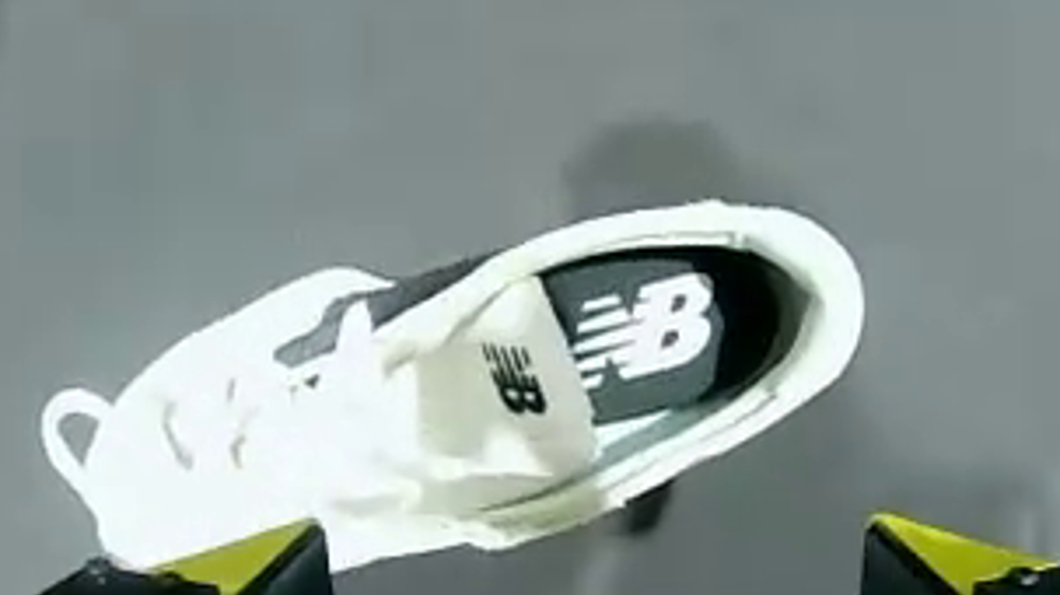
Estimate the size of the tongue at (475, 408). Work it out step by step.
Actual size ≈ 5.0 cm
Opposite edges: (410, 437), (574, 367)
Apparent size = √((574 - 410)² + (437 - 367)²) = 178 px
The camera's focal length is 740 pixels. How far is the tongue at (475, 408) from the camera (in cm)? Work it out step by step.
Distance = focal length × actual size / apparent size = 740 × 5.0 / 178 = 20.8 cm
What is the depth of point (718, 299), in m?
0.25
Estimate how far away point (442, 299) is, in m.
0.20
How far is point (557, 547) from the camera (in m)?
0.29
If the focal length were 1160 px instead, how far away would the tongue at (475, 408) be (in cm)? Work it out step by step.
Distance = focal length × actual size / apparent size = 1160 × 5.0 / 178 = 32.6 cm
